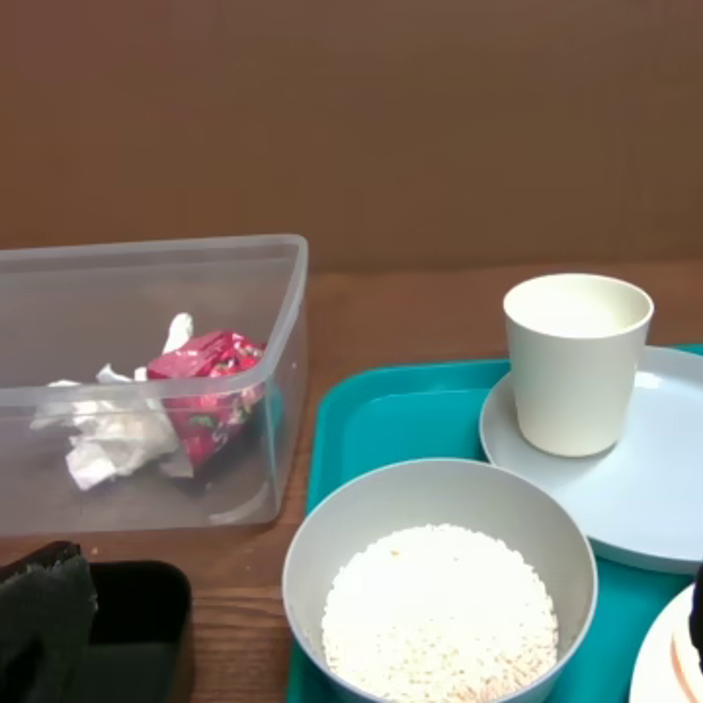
### To push the white cup out of the shot without it ever being centred, should the camera turn right or left? Answer in JSON.
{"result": "left"}

### From the viewpoint of someone looking back toward the camera, is the white cup on their right or left? Answer in JSON.
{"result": "left"}

